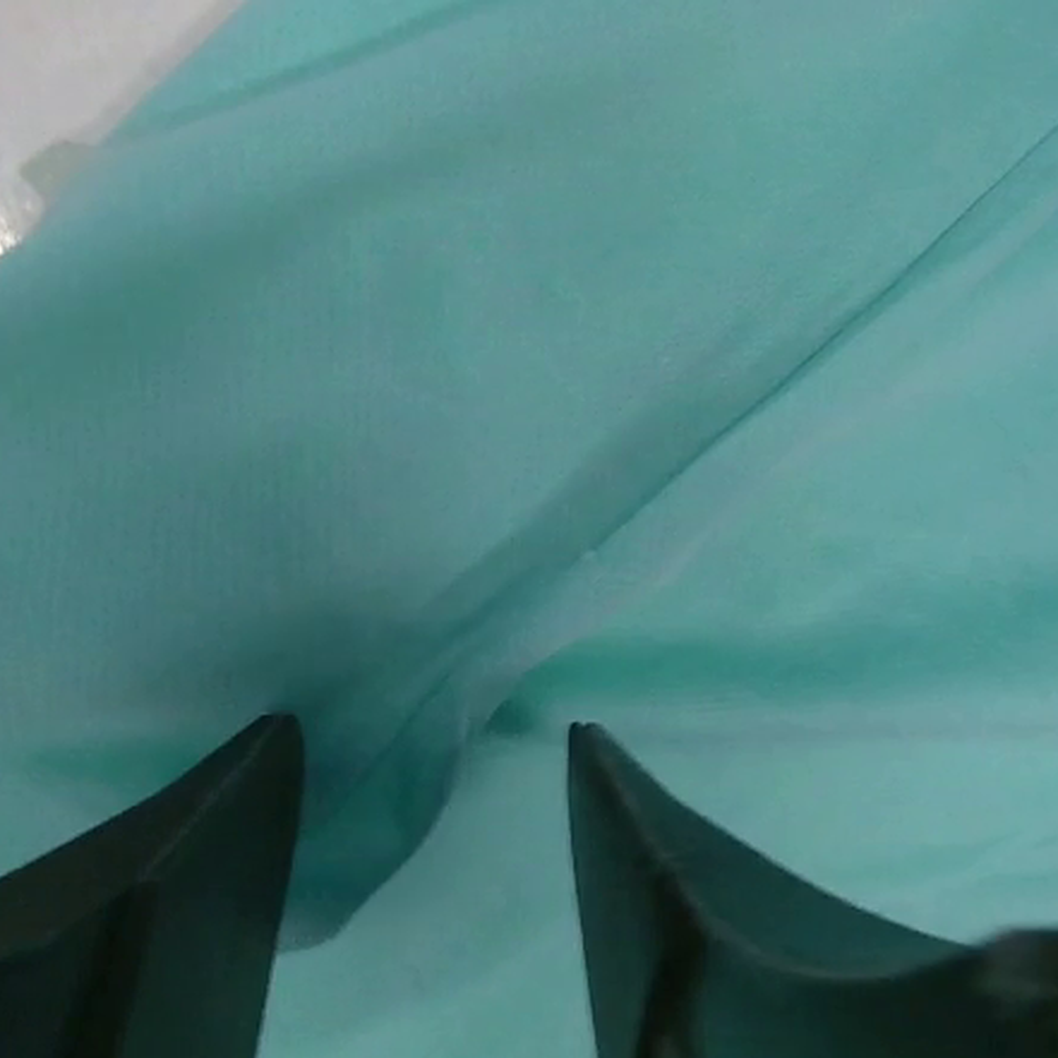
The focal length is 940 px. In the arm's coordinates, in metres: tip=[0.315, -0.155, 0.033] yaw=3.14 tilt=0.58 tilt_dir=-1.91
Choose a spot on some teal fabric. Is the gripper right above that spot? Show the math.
Teal fabric: at (725, 382)
Where the gripper would land: (412, 689)
Offset right in the image ≈ 0.058 m
Offset up in the image ≈ 0.053 m
Image right, in the arm's axes = (cos(yaw), sin(yaw)) = (cos(3.14), sin(3.14)) = (-1.000, 0.002)
Image up, in the arm's axes = (-sin(yaw), cos(yaw)) = (-0.002, -1.000)
Move = offset right · image right + offset up · image up = 0.058 · (-1.000, 0.002) + 0.053 · (-0.002, -1.000) = (-0.058, -0.053) m
New position = tip + move = (0.315, -0.155) + (-0.058, -0.053) = (0.257, -0.208) m
Length of the move = √((-0.058)² + (-0.053)²) = 0.079 m
Lined up (within 0.02 m)? 0.079 ≥ 0.02, so no
